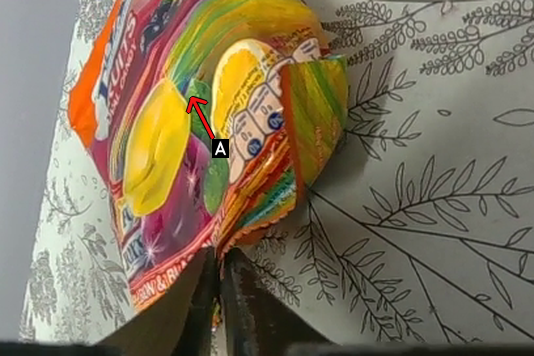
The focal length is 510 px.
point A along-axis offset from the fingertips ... 3.2 centimetres
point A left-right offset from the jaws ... Left 0.8 centimetres
